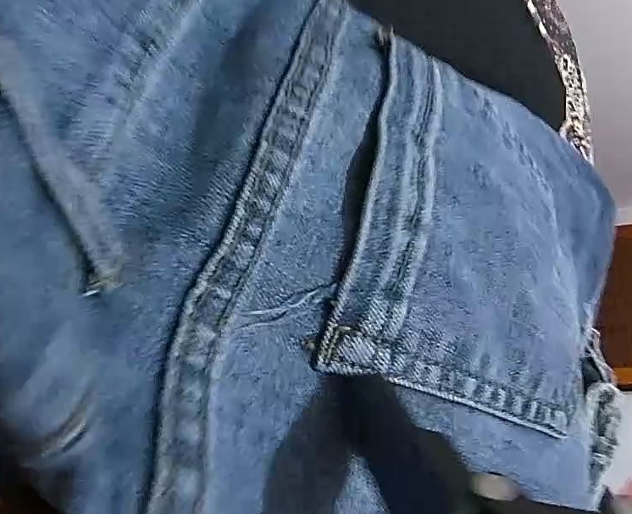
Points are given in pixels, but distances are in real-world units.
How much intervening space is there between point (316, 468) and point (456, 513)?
3.7cm

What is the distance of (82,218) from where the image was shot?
7.9 cm

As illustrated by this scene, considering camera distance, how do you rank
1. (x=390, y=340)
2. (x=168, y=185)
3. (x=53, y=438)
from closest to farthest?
(x=53, y=438)
(x=168, y=185)
(x=390, y=340)

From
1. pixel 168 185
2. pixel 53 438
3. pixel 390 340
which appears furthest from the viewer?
pixel 390 340

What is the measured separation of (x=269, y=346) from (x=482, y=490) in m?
0.049

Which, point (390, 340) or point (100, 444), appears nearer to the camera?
point (100, 444)

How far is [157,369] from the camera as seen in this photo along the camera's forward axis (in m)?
0.085

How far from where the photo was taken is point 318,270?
0.360ft

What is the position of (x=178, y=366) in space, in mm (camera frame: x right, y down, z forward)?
(-23, 19, 87)

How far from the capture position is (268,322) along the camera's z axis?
0.101 m

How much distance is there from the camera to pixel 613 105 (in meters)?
1.804

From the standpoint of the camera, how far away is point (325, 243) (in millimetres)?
111

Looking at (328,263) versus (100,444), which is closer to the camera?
(100,444)

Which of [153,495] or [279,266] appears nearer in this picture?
[153,495]

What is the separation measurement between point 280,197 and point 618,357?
2372 millimetres

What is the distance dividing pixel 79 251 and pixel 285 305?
0.042m

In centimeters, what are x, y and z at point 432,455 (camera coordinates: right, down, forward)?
(2.1, 3.3, 8.2)

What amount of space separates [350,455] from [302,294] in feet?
0.116

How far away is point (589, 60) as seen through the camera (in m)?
1.658

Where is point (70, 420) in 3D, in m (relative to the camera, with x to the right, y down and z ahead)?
(-0.037, 0.026, 0.073)

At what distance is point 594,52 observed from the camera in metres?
1.610

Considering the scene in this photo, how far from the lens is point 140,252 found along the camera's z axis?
8.9 cm

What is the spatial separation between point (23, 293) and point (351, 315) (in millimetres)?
67
